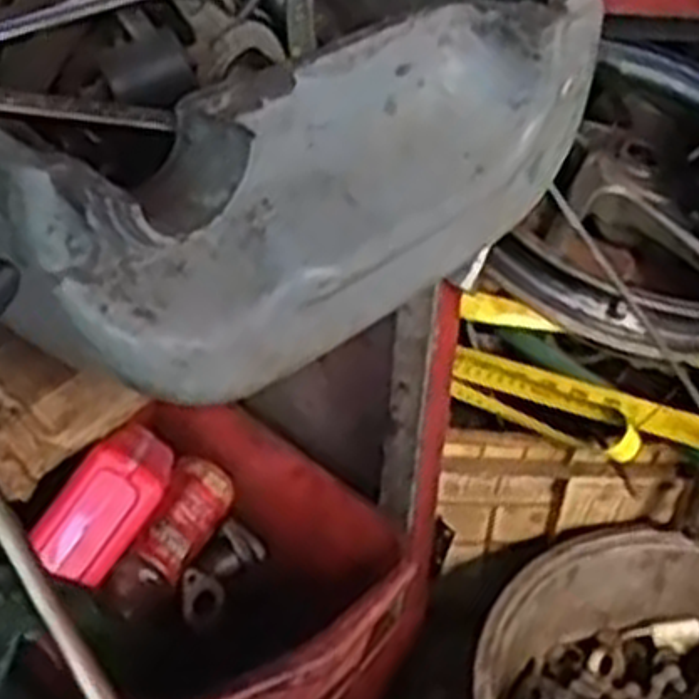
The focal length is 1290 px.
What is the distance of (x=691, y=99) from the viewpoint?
4.093 ft

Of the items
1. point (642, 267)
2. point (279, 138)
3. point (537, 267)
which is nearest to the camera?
point (279, 138)

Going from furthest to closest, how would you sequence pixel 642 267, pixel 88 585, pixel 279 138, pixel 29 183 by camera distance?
1. pixel 642 267
2. pixel 88 585
3. pixel 279 138
4. pixel 29 183

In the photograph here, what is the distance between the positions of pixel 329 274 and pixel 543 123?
0.127m

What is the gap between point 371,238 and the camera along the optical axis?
501mm

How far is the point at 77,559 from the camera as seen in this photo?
844 mm

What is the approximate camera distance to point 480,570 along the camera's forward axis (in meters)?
1.137

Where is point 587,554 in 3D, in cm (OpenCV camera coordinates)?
(18.9, 16.1, 105.2)

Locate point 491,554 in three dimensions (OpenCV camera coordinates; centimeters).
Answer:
(12.0, 17.1, 111.5)

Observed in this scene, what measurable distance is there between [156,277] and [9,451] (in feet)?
0.328

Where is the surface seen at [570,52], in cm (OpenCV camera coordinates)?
(9.4, -12.5, 53.8)

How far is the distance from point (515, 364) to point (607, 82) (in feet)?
1.245

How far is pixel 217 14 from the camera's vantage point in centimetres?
61.9

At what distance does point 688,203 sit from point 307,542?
0.422m

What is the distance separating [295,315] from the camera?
1.609ft

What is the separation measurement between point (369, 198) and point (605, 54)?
0.836 m

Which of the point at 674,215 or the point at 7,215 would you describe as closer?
the point at 7,215

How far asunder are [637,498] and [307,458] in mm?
288

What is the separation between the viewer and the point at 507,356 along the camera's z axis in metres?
1.028

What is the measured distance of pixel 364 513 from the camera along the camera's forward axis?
940 mm

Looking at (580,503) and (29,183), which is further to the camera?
(580,503)

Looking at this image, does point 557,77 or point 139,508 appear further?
point 139,508

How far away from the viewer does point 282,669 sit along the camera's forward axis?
0.814m
